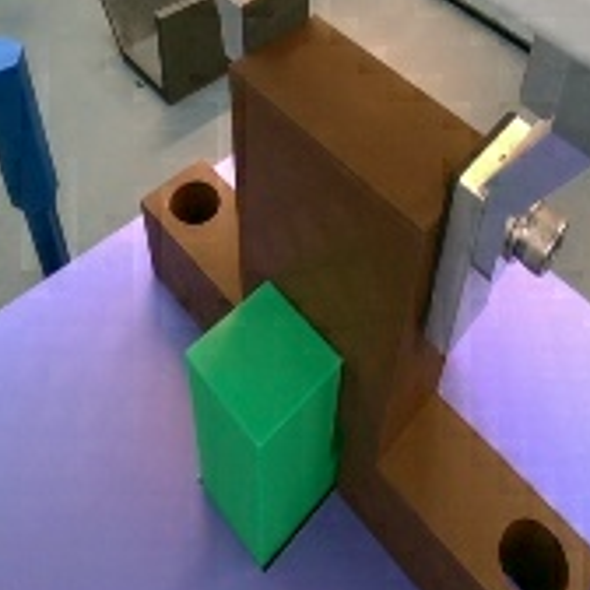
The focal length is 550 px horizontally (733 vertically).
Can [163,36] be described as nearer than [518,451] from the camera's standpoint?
No

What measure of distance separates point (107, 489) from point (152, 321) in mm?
57

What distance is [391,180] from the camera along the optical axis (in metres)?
0.12

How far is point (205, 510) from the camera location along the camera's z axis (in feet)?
0.59

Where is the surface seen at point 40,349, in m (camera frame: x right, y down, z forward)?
(-0.097, 0.016, 0.212)

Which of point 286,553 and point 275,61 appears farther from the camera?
point 286,553

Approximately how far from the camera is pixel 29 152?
24.8cm

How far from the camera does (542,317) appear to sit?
9.15 inches

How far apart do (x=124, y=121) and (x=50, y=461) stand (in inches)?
9.31

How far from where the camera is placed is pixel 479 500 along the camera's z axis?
16.4 cm

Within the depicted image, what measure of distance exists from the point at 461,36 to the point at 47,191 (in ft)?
1.15

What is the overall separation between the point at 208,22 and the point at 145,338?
0.23 meters

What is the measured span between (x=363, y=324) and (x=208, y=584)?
8.0 centimetres

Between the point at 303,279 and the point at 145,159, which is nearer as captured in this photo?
the point at 303,279

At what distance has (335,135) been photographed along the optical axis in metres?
0.13

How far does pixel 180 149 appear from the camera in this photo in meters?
0.37

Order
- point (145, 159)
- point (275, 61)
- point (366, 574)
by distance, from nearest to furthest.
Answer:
point (275, 61) < point (366, 574) < point (145, 159)

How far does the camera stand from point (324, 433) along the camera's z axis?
0.16 m

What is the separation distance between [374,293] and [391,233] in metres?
0.02

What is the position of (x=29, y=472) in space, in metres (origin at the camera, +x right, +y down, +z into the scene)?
(-0.089, 0.045, 0.186)

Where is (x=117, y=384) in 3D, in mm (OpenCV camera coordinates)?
(-65, 25, 206)

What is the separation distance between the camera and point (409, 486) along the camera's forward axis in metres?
0.17

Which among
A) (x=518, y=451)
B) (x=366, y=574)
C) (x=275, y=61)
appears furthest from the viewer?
(x=518, y=451)
